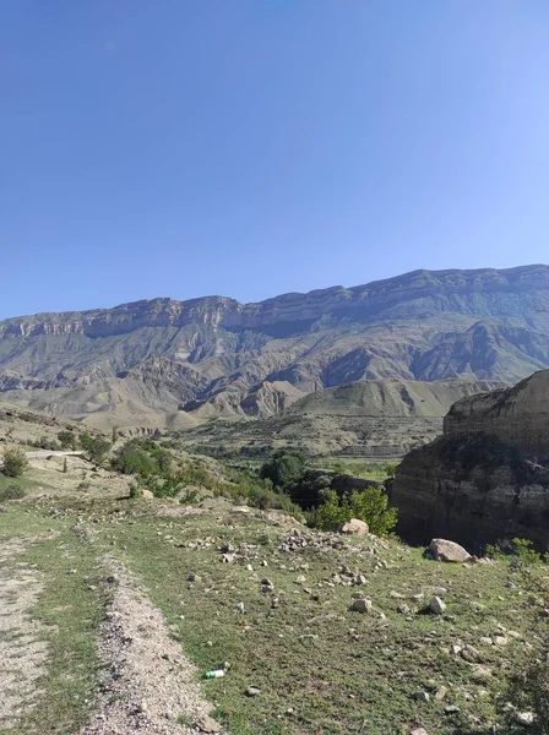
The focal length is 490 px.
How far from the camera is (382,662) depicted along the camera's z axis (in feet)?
27.1

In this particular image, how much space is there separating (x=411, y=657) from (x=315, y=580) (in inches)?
189

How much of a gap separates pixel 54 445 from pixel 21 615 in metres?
55.9

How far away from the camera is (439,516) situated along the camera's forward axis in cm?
4253

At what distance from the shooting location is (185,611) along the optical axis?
1070 cm

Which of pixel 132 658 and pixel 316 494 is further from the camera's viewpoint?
pixel 316 494

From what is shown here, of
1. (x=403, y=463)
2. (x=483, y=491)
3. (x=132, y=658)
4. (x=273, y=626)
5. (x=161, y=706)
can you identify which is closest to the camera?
(x=161, y=706)

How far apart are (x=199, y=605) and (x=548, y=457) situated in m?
33.8

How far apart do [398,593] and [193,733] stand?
6965 millimetres

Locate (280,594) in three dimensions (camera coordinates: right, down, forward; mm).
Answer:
(130, 5348, 11641)

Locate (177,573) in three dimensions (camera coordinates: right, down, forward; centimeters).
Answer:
(-271, 575, 1378)

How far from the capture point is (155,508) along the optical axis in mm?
24281

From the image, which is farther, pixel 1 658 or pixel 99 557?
pixel 99 557

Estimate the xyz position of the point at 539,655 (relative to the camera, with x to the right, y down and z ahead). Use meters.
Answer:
(4.31, 4.69, 8.04)

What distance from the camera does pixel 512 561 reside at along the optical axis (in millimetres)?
16656

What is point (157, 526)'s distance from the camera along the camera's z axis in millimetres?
20797

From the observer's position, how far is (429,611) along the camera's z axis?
34.5 feet

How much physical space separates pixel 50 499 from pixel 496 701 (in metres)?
27.3

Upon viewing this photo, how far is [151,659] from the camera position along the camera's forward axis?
8.09 m

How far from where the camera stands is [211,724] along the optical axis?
251 inches

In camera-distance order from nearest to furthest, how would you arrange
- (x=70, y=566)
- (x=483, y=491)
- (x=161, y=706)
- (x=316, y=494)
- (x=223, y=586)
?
1. (x=161, y=706)
2. (x=223, y=586)
3. (x=70, y=566)
4. (x=483, y=491)
5. (x=316, y=494)

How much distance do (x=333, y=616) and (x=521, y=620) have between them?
3.97m

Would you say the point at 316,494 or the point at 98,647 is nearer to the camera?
the point at 98,647
